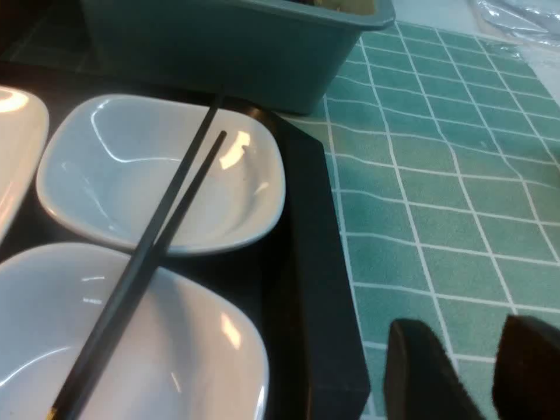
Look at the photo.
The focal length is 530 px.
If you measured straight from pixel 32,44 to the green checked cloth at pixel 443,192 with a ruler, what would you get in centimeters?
33.0 centimetres
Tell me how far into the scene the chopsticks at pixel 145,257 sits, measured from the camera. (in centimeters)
23.5 centimetres
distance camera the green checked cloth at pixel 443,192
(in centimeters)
37.7 centimetres
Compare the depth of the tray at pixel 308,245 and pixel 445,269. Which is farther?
pixel 445,269
